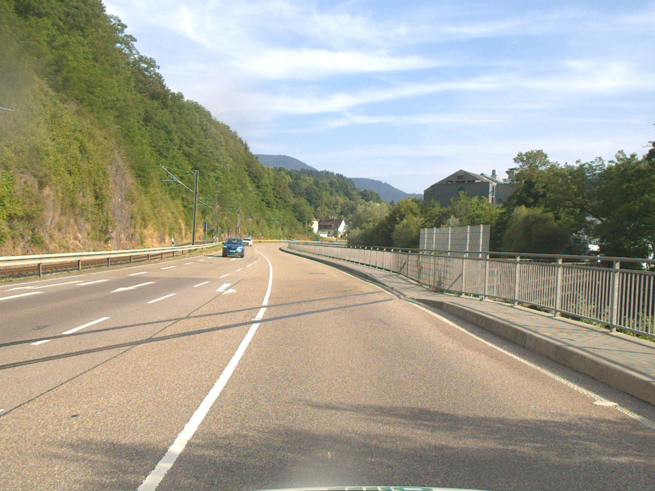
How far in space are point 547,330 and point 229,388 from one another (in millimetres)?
5693

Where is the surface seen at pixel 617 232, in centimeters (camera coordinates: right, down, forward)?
(2593, -114, 5832)

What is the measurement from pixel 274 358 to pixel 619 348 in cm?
469

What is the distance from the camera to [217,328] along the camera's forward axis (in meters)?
11.8

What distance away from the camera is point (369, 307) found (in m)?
15.9

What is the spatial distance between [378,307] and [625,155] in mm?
65270

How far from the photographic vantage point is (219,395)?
22.5 ft

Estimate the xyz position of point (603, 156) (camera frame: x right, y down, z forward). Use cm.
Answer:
(2694, -834, 6384)

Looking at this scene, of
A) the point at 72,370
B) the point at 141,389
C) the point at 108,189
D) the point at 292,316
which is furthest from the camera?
the point at 108,189

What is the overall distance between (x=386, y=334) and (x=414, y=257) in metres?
16.2

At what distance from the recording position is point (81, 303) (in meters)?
15.5

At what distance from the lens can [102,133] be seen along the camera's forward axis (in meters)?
64.2

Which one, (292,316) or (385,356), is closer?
(385,356)

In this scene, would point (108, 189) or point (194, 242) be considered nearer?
point (108, 189)

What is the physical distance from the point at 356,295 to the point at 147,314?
7379mm

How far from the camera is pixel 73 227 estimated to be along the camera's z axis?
1855 inches

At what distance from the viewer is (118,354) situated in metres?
9.25

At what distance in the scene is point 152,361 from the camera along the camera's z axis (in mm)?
8731

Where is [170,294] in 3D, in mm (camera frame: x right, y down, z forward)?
(-4309, 1285, 18243)

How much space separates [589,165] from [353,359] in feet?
201

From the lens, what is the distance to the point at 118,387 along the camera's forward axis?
7242 mm

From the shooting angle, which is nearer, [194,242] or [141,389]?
[141,389]

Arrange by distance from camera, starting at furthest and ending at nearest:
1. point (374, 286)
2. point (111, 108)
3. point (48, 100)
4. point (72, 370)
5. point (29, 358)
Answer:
point (111, 108)
point (48, 100)
point (374, 286)
point (29, 358)
point (72, 370)
